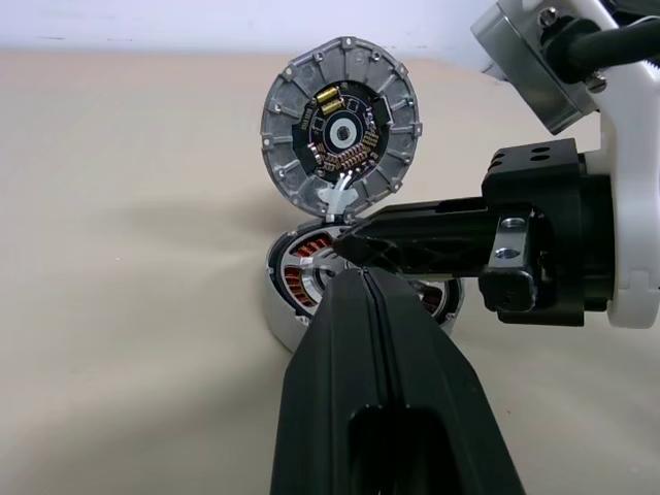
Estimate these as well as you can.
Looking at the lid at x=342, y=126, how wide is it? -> 9.0 centimetres
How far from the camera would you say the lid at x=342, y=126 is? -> 21.4 centimetres
